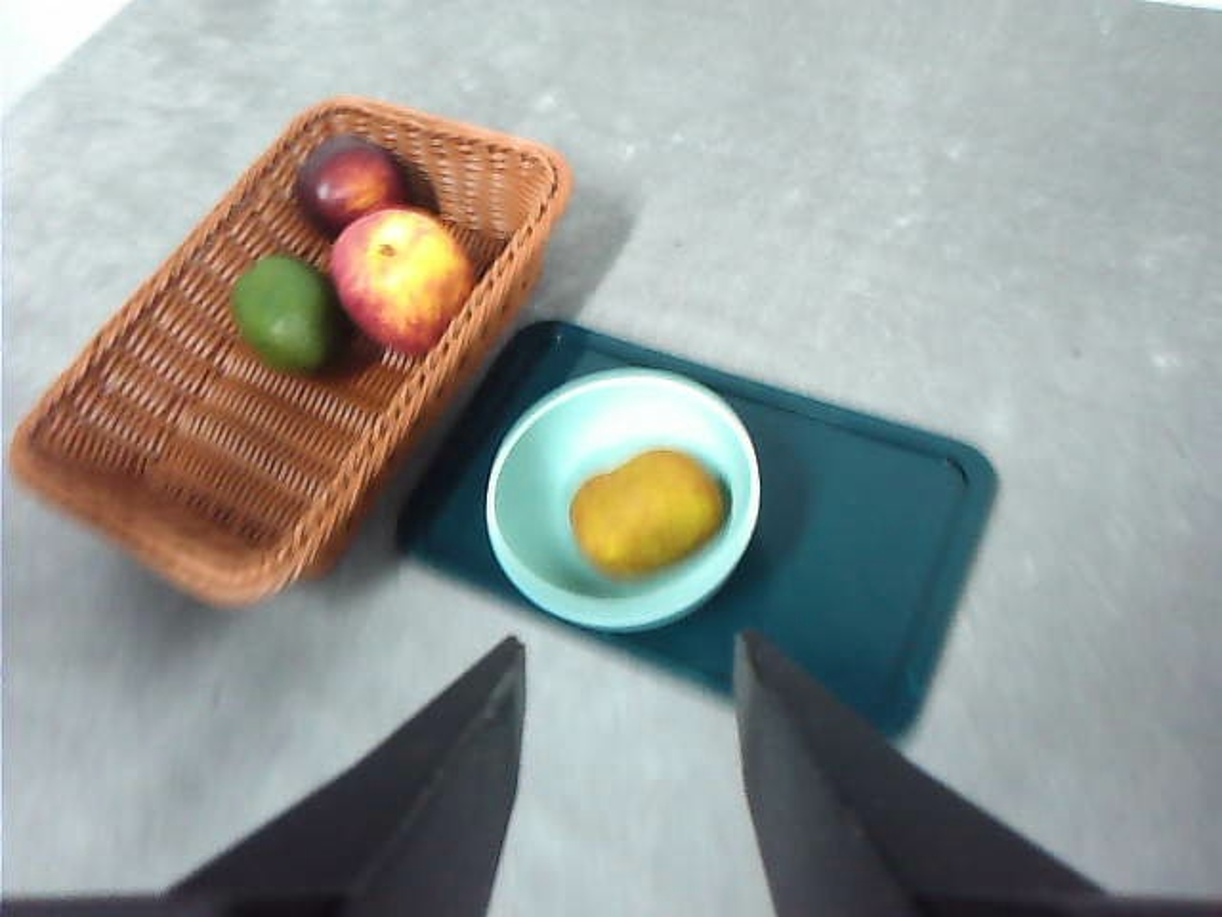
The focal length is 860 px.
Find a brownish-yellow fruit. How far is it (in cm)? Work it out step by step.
Position in the image: (642, 514)
Edge pixels: (579, 546), (717, 479)
Apparent size = √((717 − 579)² + (546 − 479)²) = 153 px
Physical size ≈ 6.8 cm
Depth = focal length × physical size ÷ apparent size = 860 × 6.8 ÷ 153 = 38.2 cm
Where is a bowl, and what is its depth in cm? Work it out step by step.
Position in the image: (613, 415)
Edge pixels: (487, 499), (758, 499)
Apparent size = 758 − 487 = 271 px
Physical size ≈ 12.0 cm
Depth = focal length × physical size ÷ apparent size = 860 × 12.0 ÷ 271 = 38.1 cm
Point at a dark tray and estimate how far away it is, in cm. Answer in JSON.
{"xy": [850, 574], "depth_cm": 39.8}
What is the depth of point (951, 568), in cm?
38.9
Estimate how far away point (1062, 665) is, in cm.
36.8
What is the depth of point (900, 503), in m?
0.41
